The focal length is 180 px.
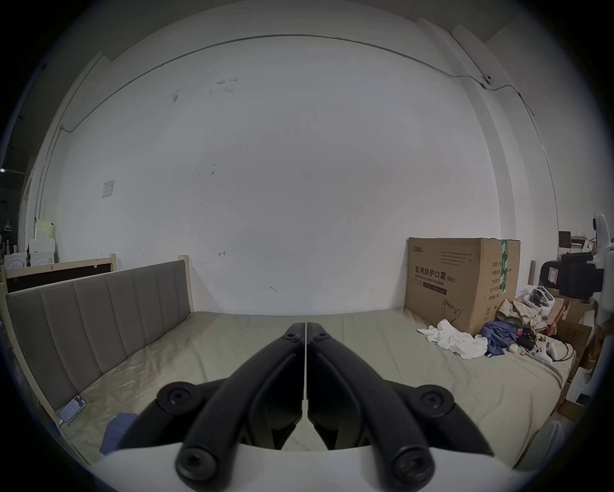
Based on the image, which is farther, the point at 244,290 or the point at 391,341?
the point at 244,290

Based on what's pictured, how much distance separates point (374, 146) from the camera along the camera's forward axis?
1117 millimetres

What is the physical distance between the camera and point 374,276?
3.782 feet

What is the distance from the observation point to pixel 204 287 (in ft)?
3.563

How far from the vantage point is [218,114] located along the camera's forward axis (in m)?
1.044

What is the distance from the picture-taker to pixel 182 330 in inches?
30.25

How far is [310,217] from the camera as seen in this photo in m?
1.115

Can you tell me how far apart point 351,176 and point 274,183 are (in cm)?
50.4

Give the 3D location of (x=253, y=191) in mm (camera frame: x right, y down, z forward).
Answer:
(-338, -349, 1089)

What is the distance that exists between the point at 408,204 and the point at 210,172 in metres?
1.395

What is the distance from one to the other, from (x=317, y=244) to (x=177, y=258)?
3.170 ft

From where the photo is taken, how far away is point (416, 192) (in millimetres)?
1144

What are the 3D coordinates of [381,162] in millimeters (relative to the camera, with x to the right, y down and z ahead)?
(522, -591, 1123)

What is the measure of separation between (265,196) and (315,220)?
13.70 inches

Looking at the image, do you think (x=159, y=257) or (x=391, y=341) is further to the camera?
(x=159, y=257)

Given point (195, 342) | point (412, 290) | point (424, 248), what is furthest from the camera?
point (412, 290)

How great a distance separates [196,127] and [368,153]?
130.3 cm

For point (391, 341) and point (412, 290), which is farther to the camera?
point (412, 290)

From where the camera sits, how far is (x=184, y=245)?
106.7 cm

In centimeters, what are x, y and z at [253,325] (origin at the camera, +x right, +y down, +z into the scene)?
(-30.1, 44.2, 93.9)

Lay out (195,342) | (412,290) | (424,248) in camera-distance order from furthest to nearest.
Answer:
(412,290), (424,248), (195,342)

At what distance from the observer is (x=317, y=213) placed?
1.116 m

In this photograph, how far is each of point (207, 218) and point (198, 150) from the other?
1.749 ft
